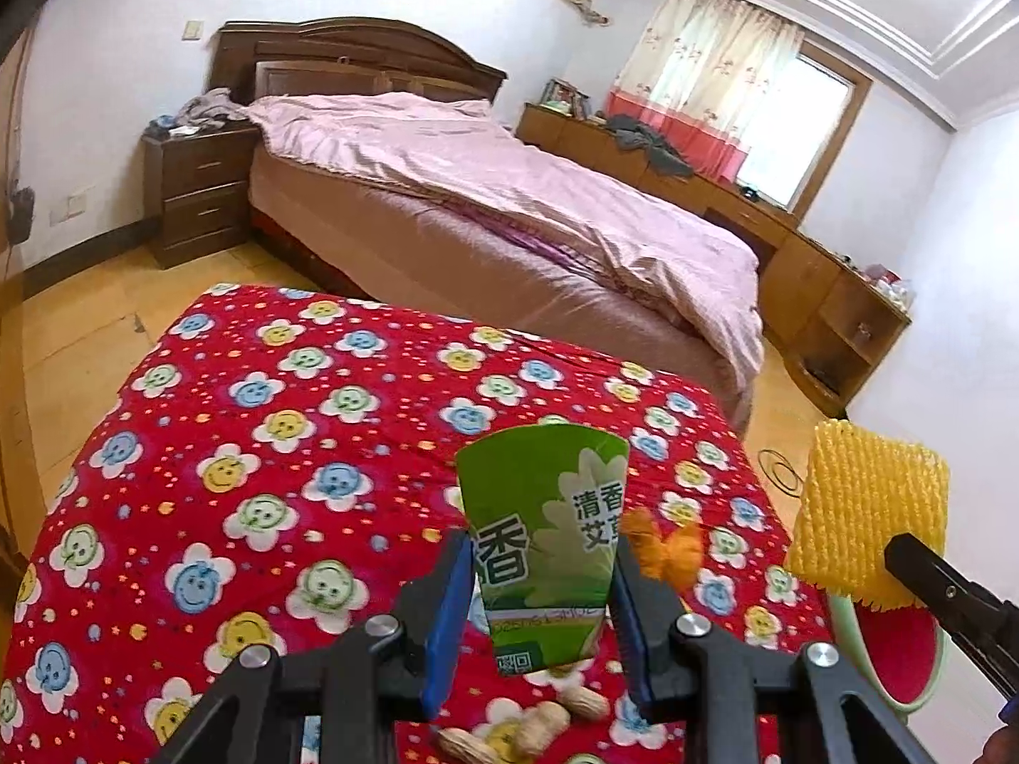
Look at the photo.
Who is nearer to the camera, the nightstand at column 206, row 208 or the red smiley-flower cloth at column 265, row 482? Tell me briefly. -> the red smiley-flower cloth
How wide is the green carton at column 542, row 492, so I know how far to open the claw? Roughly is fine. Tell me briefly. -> 4 centimeters wide.
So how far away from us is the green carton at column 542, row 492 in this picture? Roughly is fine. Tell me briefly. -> Maybe 11 centimeters.
